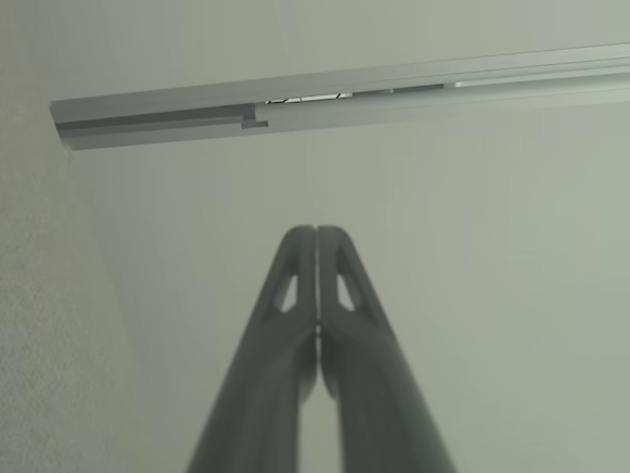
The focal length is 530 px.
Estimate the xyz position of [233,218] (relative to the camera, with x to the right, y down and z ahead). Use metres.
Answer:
(-0.113, -0.025, 0.753)

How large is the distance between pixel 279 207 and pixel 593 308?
0.551 metres

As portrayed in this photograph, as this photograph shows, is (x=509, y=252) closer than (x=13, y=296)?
No

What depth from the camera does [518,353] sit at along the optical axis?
0.921 metres

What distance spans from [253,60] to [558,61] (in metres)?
0.383

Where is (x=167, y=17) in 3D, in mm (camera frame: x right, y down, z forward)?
(-167, -249, 594)

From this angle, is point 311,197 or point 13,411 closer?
point 13,411

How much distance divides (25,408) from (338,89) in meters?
0.497

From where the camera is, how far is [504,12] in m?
0.615

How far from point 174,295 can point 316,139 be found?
328 mm

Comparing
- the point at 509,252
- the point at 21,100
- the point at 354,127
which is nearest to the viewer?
the point at 21,100

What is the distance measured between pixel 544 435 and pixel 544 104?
679mm

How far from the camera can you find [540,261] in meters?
0.822

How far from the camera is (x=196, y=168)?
710 mm

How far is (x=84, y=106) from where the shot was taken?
651mm

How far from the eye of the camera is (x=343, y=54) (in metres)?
0.631

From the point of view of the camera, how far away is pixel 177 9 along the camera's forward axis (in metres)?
0.591

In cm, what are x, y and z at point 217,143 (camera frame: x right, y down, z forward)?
(-12.6, -12.2, 69.4)

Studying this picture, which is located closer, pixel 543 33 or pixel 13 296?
pixel 13 296

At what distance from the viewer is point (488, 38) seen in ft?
2.071

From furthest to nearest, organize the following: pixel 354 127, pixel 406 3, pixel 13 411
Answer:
1. pixel 354 127
2. pixel 406 3
3. pixel 13 411

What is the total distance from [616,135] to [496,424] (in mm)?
583

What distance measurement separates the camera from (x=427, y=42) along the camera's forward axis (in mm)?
630
